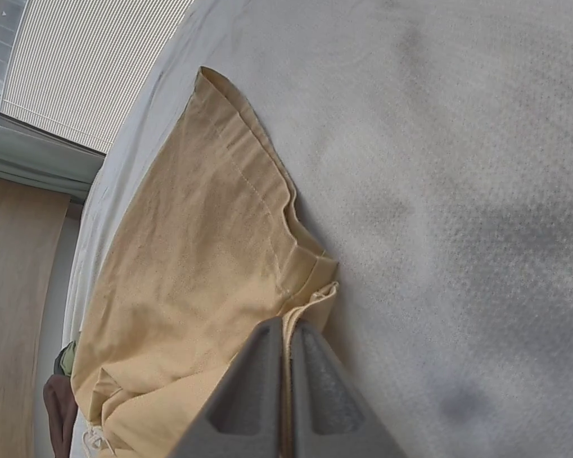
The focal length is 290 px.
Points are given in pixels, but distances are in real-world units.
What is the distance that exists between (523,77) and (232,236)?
0.537 ft

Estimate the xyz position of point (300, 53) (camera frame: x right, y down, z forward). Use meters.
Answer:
(0.010, -0.120, 0.177)

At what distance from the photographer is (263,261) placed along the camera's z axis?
0.145 meters

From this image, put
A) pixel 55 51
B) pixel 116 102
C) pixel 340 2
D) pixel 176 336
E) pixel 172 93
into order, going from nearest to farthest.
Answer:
pixel 340 2 < pixel 176 336 < pixel 172 93 < pixel 55 51 < pixel 116 102

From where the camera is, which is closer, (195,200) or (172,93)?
(195,200)

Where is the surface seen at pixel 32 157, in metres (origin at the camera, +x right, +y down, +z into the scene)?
(-1.067, -0.246, 0.953)

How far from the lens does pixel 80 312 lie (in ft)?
2.091

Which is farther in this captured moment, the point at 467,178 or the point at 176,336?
the point at 176,336

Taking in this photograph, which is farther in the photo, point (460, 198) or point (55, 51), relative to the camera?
point (55, 51)

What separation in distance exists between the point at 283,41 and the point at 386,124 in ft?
0.465

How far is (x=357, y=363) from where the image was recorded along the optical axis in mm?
108

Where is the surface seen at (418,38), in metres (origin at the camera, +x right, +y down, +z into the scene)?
(0.061, -0.083, 0.106)

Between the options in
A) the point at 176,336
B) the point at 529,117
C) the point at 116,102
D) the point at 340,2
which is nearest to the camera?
the point at 529,117

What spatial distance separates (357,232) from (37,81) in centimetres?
134.7

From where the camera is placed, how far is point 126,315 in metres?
0.250

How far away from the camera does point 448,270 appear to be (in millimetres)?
87

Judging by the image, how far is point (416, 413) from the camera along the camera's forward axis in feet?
0.287

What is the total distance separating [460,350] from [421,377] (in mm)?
16

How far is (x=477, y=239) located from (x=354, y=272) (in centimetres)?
4.9

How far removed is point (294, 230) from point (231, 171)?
78mm

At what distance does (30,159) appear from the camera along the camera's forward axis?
0.955m

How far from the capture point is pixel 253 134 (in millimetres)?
180

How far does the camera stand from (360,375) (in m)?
0.106
